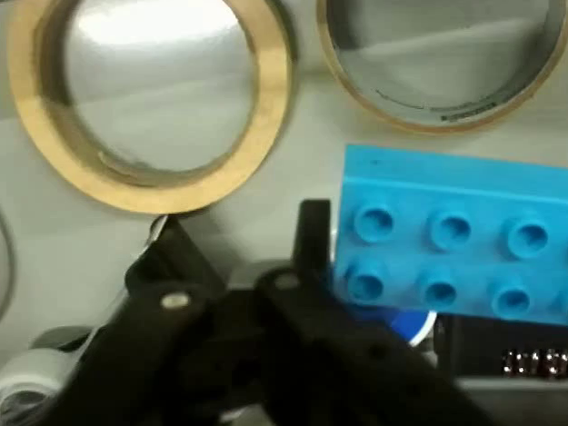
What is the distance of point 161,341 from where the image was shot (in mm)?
103

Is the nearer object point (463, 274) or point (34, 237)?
point (463, 274)

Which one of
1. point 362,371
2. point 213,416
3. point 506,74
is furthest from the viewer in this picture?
point 506,74

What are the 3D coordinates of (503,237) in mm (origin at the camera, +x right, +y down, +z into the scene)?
(45, 5, 132)

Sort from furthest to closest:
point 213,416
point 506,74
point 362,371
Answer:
point 506,74 > point 213,416 > point 362,371

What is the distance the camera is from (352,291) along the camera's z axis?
0.453 feet

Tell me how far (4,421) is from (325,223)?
0.186m

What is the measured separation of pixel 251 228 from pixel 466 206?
152mm

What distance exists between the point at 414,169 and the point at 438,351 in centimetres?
14.8

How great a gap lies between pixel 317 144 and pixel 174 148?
57mm

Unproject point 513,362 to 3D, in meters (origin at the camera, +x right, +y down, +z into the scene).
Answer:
(0.090, 0.059, 0.256)

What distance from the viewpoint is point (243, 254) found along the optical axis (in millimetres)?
279

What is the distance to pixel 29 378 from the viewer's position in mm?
266

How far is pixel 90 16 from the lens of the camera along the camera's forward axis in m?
0.254

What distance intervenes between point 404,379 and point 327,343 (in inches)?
0.51

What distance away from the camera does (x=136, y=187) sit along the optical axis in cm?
26.5

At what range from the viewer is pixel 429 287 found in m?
0.136

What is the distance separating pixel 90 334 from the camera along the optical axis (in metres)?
0.291

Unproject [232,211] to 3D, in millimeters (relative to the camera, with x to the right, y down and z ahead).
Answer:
(-20, -1, 273)

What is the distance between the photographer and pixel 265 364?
118mm

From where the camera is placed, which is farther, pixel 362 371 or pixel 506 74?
pixel 506 74

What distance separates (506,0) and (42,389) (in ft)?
0.737

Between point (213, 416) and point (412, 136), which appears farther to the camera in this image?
point (412, 136)
